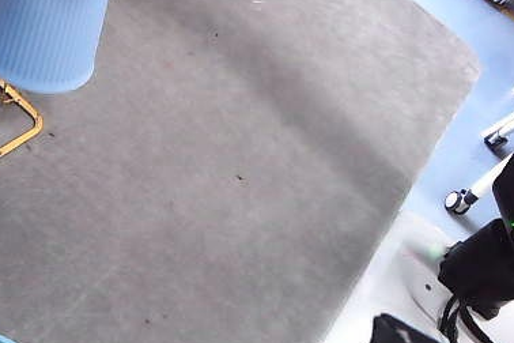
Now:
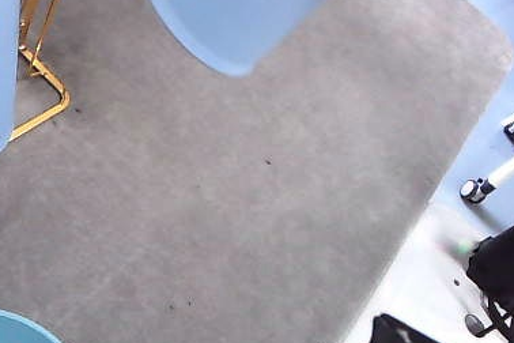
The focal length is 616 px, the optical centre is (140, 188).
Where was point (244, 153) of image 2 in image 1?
[215, 169]
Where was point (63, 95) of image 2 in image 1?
[36, 120]
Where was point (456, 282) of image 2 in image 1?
[427, 287]
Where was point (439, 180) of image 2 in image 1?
[409, 189]
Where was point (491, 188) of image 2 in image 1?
[474, 198]
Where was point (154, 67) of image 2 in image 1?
[125, 90]
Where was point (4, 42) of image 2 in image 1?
out of view
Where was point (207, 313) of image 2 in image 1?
[183, 326]
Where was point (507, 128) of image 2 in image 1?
[488, 139]
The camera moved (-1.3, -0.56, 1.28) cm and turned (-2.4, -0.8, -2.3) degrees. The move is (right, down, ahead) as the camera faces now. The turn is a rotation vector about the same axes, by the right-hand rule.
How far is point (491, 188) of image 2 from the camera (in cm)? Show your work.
Match in image 1: (474, 198)
Lens distortion: small
Corrected for the turn = (474, 198) rotated by (2.4, 0.8, 2.3) degrees = (485, 186)
Parallax in x = 485 - 491 = -6 px, too small to triangulate
Depth ~ 193.0 cm
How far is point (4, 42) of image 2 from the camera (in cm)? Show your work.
Match in image 1: out of view, so can't triangulate
Depth ~ 31.0 cm
